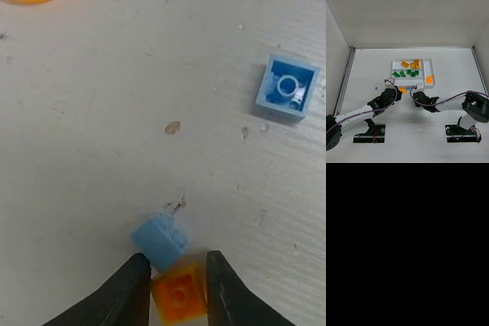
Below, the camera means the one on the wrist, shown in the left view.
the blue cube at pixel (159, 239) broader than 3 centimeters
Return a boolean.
False
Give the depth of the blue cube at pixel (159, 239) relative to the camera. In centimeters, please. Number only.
13.9
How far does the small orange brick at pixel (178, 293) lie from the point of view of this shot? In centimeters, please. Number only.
14.6
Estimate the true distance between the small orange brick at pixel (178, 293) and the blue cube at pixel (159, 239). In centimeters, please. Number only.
2.1
